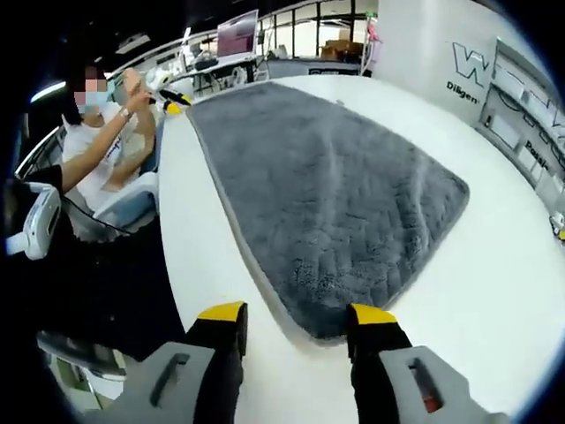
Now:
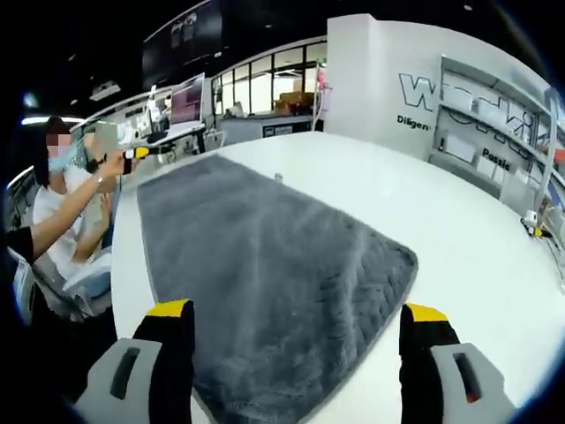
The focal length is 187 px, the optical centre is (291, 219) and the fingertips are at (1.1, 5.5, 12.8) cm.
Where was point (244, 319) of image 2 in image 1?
[323, 201]
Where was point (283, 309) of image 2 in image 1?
[361, 199]
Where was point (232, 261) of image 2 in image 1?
[304, 159]
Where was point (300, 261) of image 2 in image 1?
[372, 165]
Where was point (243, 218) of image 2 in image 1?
[311, 127]
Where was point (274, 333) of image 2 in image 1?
[354, 217]
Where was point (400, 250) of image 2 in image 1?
[454, 180]
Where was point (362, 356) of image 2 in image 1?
[431, 251]
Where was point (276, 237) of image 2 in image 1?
[347, 144]
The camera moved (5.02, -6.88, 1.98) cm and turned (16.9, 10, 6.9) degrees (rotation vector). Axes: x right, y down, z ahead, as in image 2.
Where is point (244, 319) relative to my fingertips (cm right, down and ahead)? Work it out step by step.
In image 1: (323, 201)
Lens distortion: too large to triangulate
Depth ≈ 17.3 cm
Right of the camera ≈ -5.1 cm
Down from the camera ≈ 10.6 cm
Offset = (right, down, depth) - fingertips = (-5.1, 10.6, 17.3) - (1.1, 5.5, 12.8) = (-6.2, 5.1, 4.5) cm
Would the fingertips close on that exact spot? no
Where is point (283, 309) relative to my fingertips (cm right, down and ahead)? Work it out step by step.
In image 1: (361, 199)
Lens distortion: too large to triangulate
Depth ≈ 18.3 cm
Right of the camera ≈ -0.9 cm
Down from the camera ≈ 9.6 cm
Offset = (right, down, depth) - fingertips = (-0.9, 9.6, 18.3) - (1.1, 5.5, 12.8) = (-2.0, 4.1, 5.5) cm
Would the fingertips close on that exact spot? no
